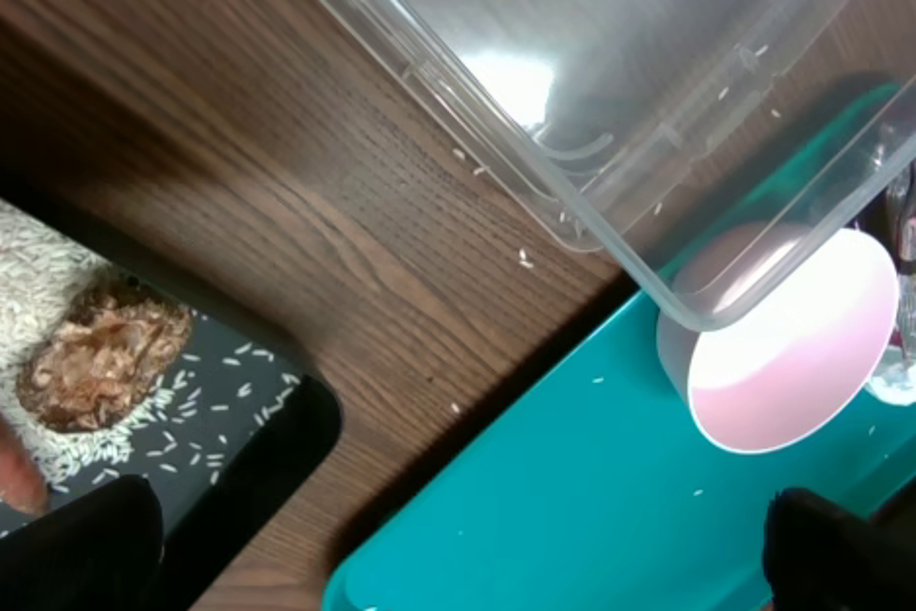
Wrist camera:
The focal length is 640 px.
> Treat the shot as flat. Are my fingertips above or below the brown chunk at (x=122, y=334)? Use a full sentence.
The fingertips appear below the brown chunk at (x=122, y=334) in the shot.
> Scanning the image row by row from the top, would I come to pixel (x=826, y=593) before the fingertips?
No.
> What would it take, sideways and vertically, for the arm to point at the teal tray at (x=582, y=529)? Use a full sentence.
To face the teal tray head-on, the hand should translate 7.0 centimetres right and 22.3 centimetres down.
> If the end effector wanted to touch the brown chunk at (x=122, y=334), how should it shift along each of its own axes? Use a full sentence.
In the end effector's own frame, reaching the brown chunk at (x=122, y=334) takes a move of 11.8 centimetres left, 3.8 centimetres down and 11.8 centimetres forward.
